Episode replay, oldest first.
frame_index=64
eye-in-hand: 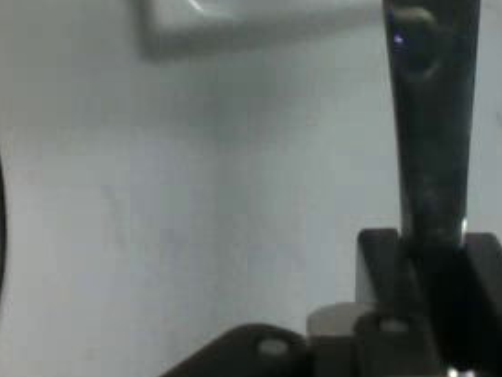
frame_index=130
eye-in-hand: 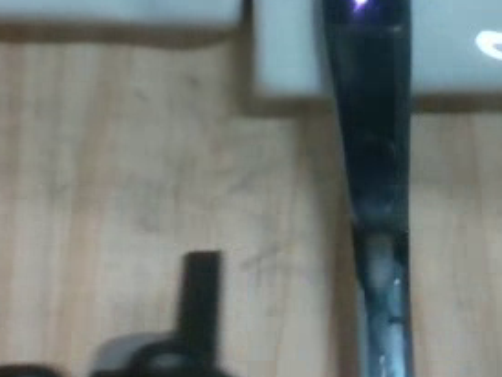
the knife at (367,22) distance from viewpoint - 227 mm
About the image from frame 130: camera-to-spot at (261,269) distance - 249 mm
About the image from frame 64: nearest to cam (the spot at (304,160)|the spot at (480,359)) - The spot at (480,359)
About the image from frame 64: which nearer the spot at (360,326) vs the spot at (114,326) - The spot at (360,326)
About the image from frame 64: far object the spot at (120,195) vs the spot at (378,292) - The spot at (120,195)
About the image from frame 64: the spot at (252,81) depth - 275 mm
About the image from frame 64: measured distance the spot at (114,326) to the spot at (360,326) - 145 mm
